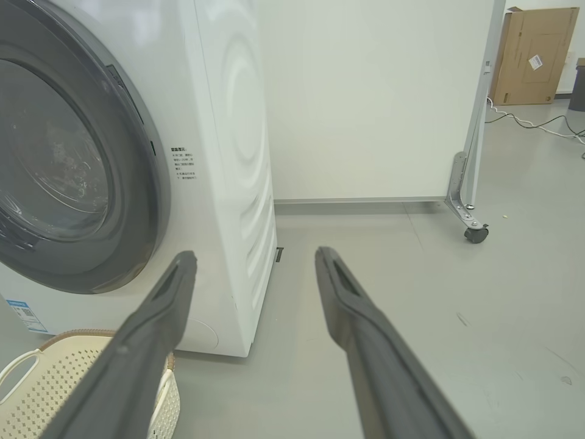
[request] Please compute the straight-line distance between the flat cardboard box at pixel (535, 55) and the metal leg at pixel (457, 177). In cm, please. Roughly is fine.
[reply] ~220 cm.
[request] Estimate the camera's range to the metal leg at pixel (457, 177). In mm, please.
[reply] ~1045 mm.
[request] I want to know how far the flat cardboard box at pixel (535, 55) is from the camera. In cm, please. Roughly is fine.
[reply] ~242 cm.
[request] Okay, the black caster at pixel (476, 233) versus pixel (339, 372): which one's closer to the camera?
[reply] Pixel (339, 372).
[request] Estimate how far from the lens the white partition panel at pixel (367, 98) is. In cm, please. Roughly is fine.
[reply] ~94 cm.
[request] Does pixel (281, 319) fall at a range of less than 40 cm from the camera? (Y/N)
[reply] N.
